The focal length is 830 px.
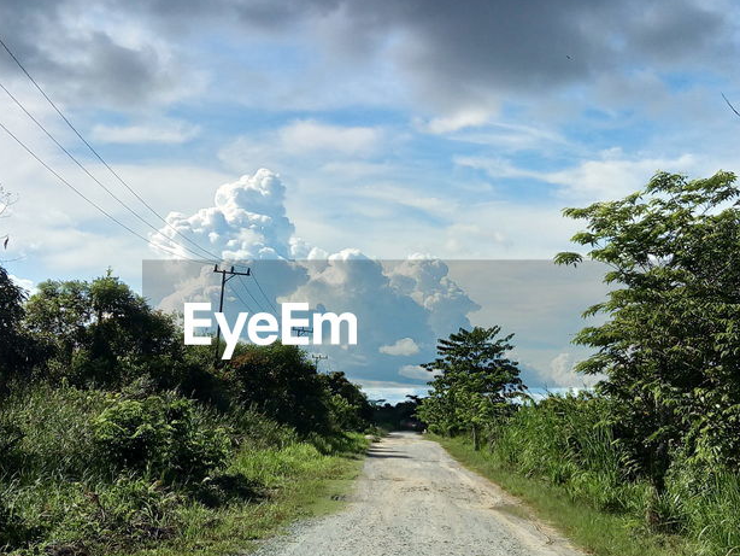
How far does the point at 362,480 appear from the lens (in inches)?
740

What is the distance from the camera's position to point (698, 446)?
8492 mm

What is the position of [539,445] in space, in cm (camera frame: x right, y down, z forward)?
(392, 392, 1903)

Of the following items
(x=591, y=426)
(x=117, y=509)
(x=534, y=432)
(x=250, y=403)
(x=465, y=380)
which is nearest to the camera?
(x=117, y=509)

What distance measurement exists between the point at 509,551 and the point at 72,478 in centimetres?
618

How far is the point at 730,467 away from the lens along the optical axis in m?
8.32

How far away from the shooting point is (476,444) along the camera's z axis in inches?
1261

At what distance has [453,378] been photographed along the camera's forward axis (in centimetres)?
4269

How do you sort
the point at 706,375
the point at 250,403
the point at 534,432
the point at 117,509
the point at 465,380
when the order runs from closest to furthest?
the point at 706,375, the point at 117,509, the point at 534,432, the point at 250,403, the point at 465,380

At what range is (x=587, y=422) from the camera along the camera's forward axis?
1597 centimetres

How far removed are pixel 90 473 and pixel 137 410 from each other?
4.48 ft

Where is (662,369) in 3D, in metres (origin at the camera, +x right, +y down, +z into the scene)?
(3.76, 1.20, 10.62)

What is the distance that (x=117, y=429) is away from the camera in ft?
41.6

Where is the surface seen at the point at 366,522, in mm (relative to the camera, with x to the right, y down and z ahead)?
(-42, 3525, 11718)

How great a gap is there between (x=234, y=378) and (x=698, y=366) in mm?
25075

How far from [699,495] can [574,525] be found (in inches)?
73.1

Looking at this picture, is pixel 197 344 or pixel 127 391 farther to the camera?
pixel 197 344

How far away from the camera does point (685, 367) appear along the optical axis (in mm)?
9223

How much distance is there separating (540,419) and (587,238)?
14.7 feet

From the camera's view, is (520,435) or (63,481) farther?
(520,435)

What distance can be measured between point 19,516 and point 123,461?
12.1 ft

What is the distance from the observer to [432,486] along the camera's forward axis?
58.1 ft

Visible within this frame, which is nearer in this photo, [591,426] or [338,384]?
[591,426]
